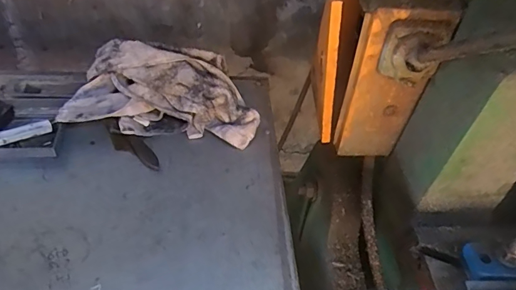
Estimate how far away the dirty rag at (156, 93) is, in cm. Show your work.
Endpoints: (69, 99), (259, 124)
Real size ≈ 29.8 cm
Size in pixels = √((259 - 69)² + (124 - 99)²) = 192 px
Focal length ≈ 420 px
Distance = focal length · real size / size in pixels = 420 · 29.8 / 192 = 65.2 cm
